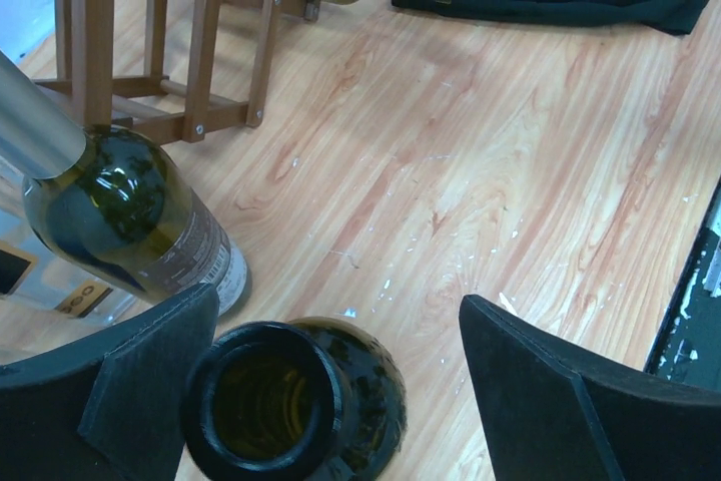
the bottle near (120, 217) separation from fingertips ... 12 cm.
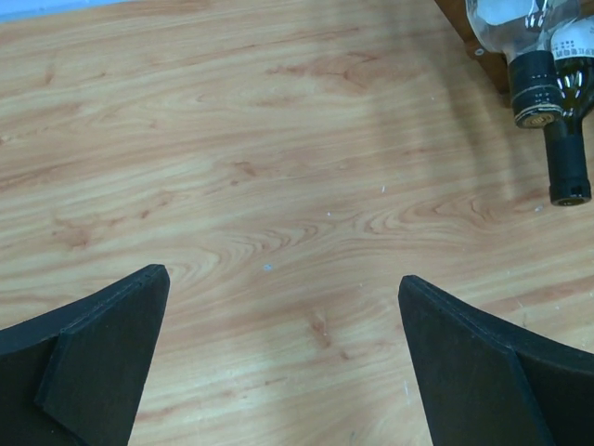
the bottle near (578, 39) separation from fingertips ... 36 cm.
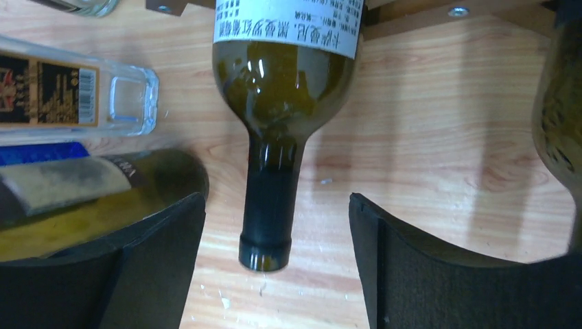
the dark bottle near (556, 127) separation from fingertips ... 12 cm.
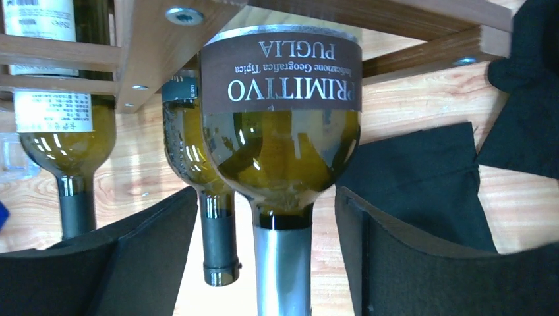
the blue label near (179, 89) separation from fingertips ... 10 cm.
